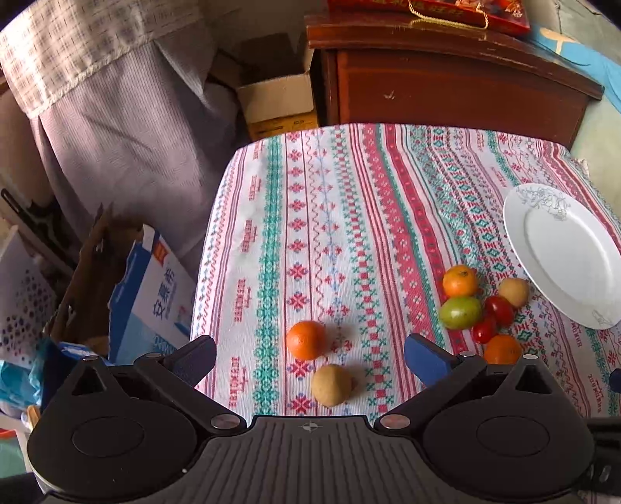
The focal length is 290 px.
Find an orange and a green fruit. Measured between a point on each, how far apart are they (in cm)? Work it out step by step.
Orange: pixel (305, 338), depth ≈ 20.1 cm
Green fruit: pixel (460, 312), depth ≈ 20.4 cm
Difference across the image ≈ 12.2 cm
Depth difference = 20.4 − 20.1 = 0.3 cm
Distance = √(difference across the image² + depth difference²) = √(12.2² + 0.3²) = 12.2 cm
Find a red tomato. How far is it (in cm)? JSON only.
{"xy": [496, 305], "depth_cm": 21.0}
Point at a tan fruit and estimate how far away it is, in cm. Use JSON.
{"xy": [514, 289], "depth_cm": 21.0}
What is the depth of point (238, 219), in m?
0.307
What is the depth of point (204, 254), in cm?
29.4
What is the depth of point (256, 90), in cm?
42.6
